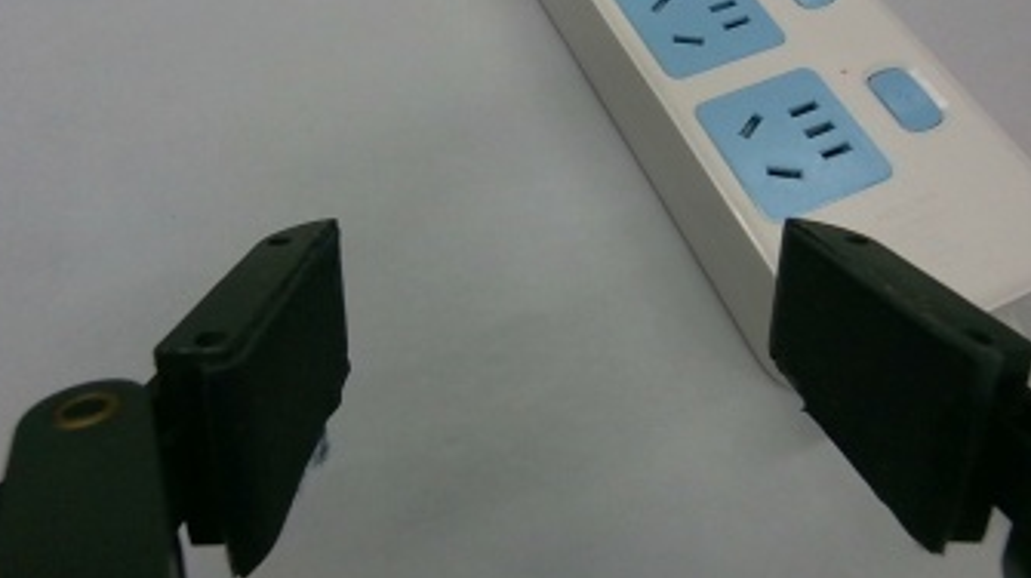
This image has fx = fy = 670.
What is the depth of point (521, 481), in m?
0.144
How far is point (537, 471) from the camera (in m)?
0.145
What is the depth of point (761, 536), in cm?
14.0
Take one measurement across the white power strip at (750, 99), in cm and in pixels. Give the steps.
True size ~ 7.4 cm
Endpoints: (644, 165), (891, 14)
Size in the image = sqrt((891 - 644)**2 + (165 - 14)**2) = 289 px
